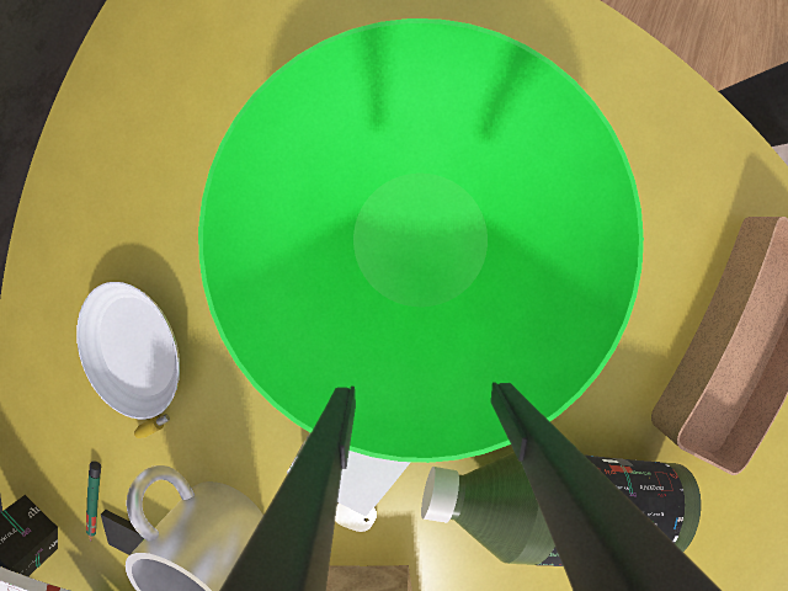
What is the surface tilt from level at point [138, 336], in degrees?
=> 0 degrees
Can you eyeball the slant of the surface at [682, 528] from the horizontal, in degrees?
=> 19 degrees
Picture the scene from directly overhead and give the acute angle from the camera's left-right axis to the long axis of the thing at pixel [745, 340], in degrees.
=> 63 degrees
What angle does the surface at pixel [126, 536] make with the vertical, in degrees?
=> 89 degrees
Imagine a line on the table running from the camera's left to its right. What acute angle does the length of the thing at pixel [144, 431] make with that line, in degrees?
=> 29 degrees
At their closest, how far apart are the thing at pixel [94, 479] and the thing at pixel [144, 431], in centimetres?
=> 7 centimeters
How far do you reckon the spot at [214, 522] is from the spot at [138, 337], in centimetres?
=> 13 centimeters
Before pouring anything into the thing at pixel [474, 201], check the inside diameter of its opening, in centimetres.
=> 17 centimeters
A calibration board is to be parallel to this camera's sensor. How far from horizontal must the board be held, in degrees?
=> 9 degrees
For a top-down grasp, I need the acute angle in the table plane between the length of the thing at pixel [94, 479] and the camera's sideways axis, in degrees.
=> 63 degrees
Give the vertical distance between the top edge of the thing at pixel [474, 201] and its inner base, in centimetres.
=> 7 centimeters
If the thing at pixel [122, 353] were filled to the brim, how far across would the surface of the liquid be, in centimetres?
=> 9 centimeters
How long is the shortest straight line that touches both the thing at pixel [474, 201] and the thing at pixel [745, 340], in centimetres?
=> 11 centimeters
